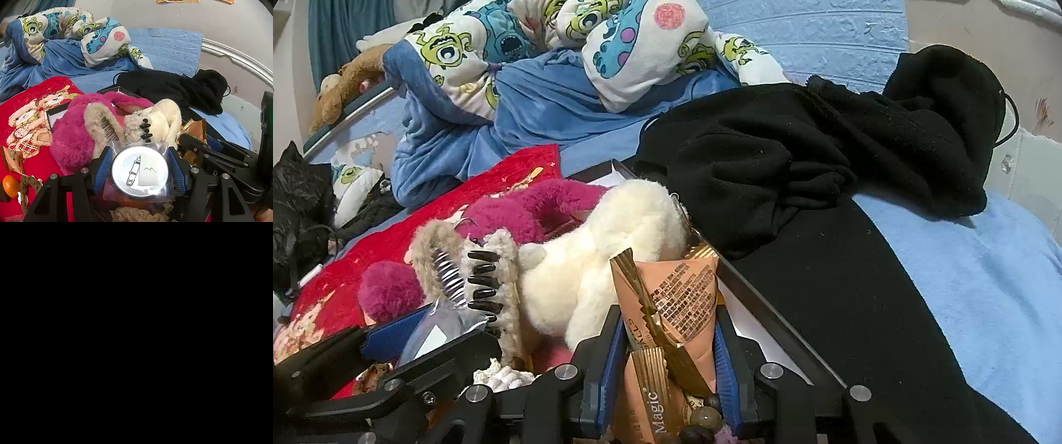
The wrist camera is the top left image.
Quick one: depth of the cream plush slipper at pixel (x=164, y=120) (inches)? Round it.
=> ~7in
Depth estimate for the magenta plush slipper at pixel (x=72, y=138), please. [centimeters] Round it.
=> ~9cm
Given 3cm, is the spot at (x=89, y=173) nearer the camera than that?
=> No
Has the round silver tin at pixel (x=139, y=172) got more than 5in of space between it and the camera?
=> No
